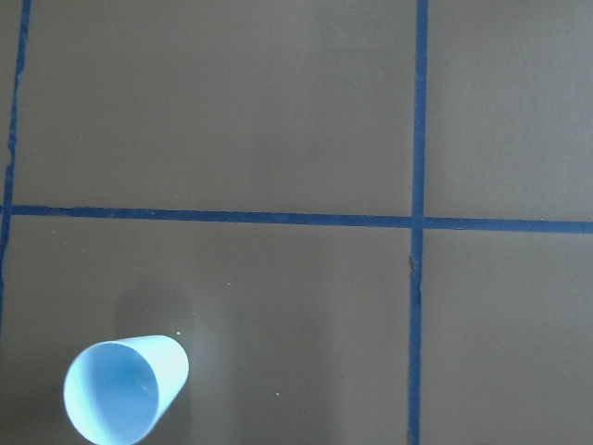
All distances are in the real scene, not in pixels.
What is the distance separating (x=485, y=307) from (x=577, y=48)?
0.786 feet

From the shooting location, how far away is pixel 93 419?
0.33 m

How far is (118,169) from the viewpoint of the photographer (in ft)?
1.36

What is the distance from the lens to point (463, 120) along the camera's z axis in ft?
1.25

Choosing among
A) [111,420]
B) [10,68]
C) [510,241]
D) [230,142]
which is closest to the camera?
[111,420]

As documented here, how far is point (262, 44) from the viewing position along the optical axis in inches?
15.95

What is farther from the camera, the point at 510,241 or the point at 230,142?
the point at 230,142

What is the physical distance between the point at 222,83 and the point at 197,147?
0.215 feet

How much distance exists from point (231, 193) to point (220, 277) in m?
0.08

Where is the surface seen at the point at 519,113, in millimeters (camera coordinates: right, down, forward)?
(194, -94, 374)

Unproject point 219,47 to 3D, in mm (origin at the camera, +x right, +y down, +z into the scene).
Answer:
(-75, -166, 410)

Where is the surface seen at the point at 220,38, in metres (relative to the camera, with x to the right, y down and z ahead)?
(-0.074, -0.175, 0.411)

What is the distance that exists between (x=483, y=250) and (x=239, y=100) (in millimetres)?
259

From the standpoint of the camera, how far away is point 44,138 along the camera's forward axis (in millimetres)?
426

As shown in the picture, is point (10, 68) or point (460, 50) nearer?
point (460, 50)

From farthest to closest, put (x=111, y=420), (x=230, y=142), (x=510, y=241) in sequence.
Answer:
(x=230, y=142) > (x=510, y=241) > (x=111, y=420)

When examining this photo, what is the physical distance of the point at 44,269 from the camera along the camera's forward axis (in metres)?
0.42

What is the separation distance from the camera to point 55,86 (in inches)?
16.86

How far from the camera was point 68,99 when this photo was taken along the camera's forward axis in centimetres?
42.6

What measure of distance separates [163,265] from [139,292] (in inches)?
1.36

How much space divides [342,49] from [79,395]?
36.6 cm

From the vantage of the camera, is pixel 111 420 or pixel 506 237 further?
pixel 506 237

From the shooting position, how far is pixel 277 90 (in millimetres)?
401
